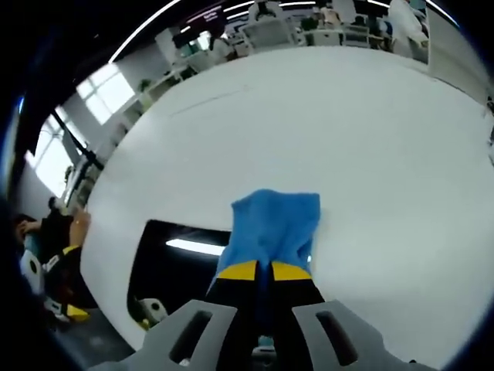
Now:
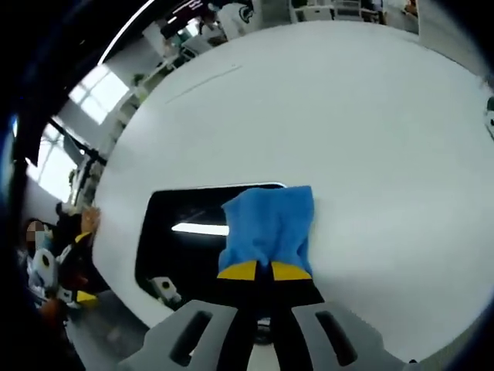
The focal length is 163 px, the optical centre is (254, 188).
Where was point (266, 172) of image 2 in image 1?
hidden
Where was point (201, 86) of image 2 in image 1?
[207, 102]
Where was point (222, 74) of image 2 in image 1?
[230, 93]
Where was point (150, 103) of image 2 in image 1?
[154, 113]
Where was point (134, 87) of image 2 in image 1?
[140, 93]
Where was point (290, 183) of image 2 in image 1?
hidden
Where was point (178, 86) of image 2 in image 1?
[184, 100]
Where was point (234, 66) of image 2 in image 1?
[242, 86]
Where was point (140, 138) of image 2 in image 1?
[140, 148]
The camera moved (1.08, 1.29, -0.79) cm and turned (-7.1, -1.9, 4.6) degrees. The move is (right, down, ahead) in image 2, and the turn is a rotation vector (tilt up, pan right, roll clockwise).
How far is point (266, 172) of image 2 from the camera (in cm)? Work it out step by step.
Same point in image 1: hidden, so can't triangulate
Depth by eye ~ 17.6 cm
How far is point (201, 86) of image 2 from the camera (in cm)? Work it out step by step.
Same point in image 1: (207, 102)
Lens distortion: too large to triangulate
Depth by eye ~ 38.5 cm
